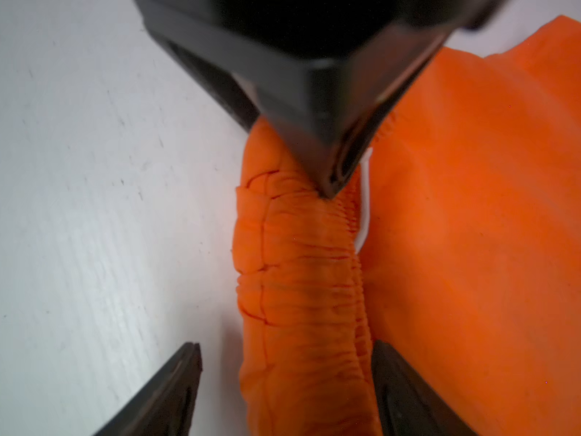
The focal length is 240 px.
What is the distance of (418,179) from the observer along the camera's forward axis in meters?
0.156

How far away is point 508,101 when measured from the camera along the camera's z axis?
0.644ft

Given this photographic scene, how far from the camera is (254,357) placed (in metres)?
0.098

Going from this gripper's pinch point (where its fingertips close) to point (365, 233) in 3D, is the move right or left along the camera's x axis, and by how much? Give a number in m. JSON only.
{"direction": "right", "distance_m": 0.046}

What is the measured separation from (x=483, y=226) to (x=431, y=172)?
0.054m

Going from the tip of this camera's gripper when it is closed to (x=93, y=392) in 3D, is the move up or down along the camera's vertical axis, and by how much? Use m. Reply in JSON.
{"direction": "down", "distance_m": 0.022}

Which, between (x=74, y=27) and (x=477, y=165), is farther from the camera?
(x=477, y=165)

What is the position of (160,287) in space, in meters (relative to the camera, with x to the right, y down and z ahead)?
(-0.064, 0.032, 0.118)

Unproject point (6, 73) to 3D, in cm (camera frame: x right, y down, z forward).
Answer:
(-13.1, -6.2, 10.6)

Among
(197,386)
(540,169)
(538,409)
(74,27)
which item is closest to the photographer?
(197,386)

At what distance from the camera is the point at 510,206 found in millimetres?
184

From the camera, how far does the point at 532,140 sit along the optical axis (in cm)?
19.8

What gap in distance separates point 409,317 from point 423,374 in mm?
29

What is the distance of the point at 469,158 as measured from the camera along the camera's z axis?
18.0 cm

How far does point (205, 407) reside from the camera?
11.9 cm

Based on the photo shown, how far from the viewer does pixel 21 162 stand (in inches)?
4.11

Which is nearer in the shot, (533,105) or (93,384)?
(93,384)

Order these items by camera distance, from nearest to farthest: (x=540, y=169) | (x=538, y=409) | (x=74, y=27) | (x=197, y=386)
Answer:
(x=197, y=386) → (x=74, y=27) → (x=538, y=409) → (x=540, y=169)

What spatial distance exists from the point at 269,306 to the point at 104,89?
128mm

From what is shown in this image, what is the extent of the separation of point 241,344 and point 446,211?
0.487ft

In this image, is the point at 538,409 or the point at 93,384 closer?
the point at 93,384

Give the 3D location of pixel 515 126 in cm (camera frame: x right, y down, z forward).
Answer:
(17.3, -6.6, 19.6)

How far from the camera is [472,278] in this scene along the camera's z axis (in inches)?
6.46

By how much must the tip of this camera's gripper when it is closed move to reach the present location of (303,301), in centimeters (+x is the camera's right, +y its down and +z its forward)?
(0.9, -2.0, 0.1)

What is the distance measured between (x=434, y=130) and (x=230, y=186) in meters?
0.140

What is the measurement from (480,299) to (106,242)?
0.219 m

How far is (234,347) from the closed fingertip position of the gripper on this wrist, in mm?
42
